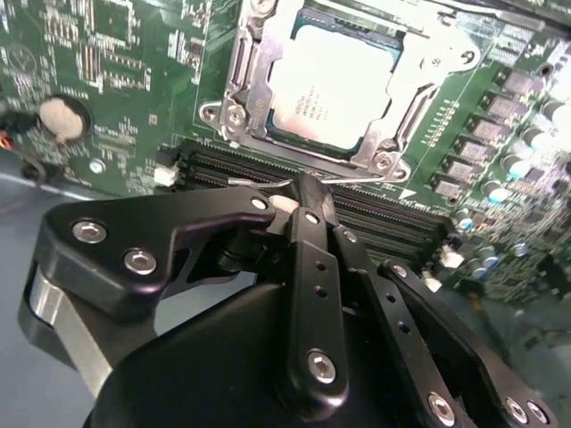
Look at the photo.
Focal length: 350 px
Order the spot at pixel 72,80 and the spot at pixel 308,46 by distance to the camera: which is closest? Answer in JSON.
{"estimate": "spot at pixel 308,46"}
I need to know which is nearer the camera, the spot at pixel 103,185 or the motherboard socket at 239,89. Answer in JSON.
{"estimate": "motherboard socket at 239,89"}
What's the camera's distance to the cpu at 335,85? Answer in centimetres. Answer in JSON.
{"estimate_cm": 14.3}
The spot at pixel 40,267 and the spot at pixel 528,299: which is further from the camera? Answer in JSON.
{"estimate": "spot at pixel 528,299"}
Give me the range from the camera to the spot at pixel 130,30. Answer in centimetres. Answer in JSON.
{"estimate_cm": 14.5}
Depth estimate for the spot at pixel 503,251, please. Answer in centimetres. Answer in JSON.
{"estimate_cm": 19.7}
